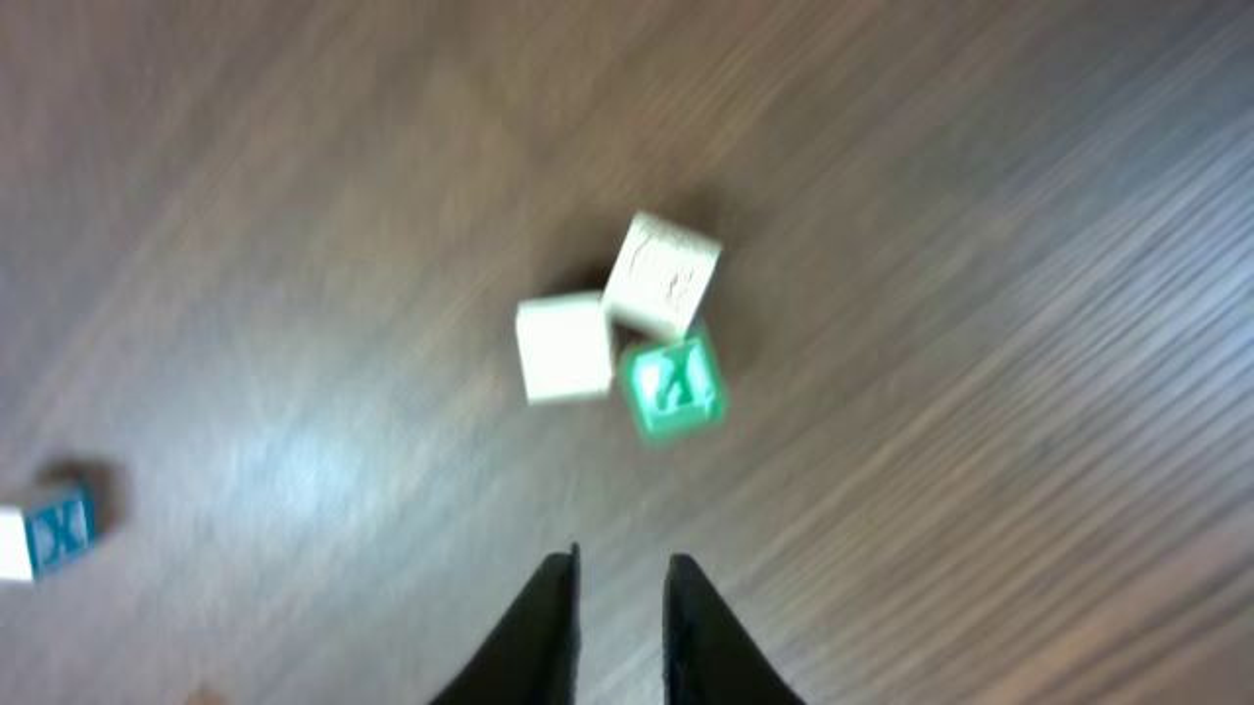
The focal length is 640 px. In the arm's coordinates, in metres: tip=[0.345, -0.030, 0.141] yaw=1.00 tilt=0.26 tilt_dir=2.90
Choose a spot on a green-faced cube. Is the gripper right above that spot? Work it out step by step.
Green-faced cube: at (673, 382)
Spot straight below the gripper: (653, 387)
Gap right in the image ≈ 0.006 m
Gap up in the image ≈ 0.002 m
Image right, in the arm's axes = (cos(yaw), sin(yaw)) = (cos(1.00), sin(1.00)) = (0.540, 0.841)
Image up, in the arm's axes = (-sin(yaw), cos(yaw)) = (-0.841, 0.540)
Move = gap right × image right + gap up × image up = 0.006 × (0.540, 0.841) + 0.002 × (-0.841, 0.540) = (0.002, 0.006) m
New position = tip + move = (0.345, -0.030) + (0.002, 0.006) = (0.347, -0.024) m
Distance to move = √(0.002² + 0.006²) = 0.006 m
Lined up (within 0.02 m)? 0.006 < 0.02, so yes
